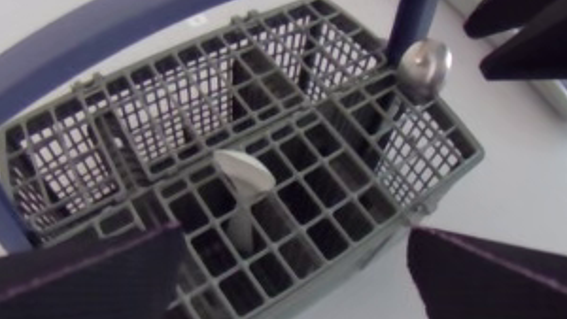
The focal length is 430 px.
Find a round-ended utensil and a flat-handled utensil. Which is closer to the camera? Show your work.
Round-ended utensil: pixel (424, 59), depth ≈ 21.5 cm
Flat-handled utensil: pixel (244, 184), depth ≈ 18.0 cm
Compare the depths: 18.0 < 21.5
Closer: flat-handled utensil
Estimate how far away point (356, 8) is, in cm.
45.9
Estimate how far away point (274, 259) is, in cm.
17.6
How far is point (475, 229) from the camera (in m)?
0.319
